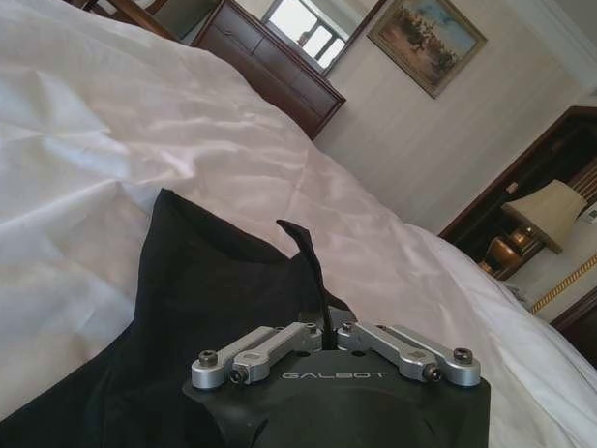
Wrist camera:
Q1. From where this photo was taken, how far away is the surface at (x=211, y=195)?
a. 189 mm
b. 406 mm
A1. b.

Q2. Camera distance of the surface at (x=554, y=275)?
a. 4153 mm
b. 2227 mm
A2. b.

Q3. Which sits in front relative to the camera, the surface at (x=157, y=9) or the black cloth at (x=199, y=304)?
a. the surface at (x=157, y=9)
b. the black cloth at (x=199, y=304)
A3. b.

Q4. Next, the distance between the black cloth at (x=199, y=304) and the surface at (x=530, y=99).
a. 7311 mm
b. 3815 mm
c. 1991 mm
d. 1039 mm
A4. b.

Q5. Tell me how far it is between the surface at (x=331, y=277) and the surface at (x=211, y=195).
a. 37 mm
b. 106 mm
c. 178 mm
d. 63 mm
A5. c.

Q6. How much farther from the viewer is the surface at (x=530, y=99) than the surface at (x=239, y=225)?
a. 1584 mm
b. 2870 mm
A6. b.

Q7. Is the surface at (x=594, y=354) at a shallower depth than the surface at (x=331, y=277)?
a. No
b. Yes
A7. a.

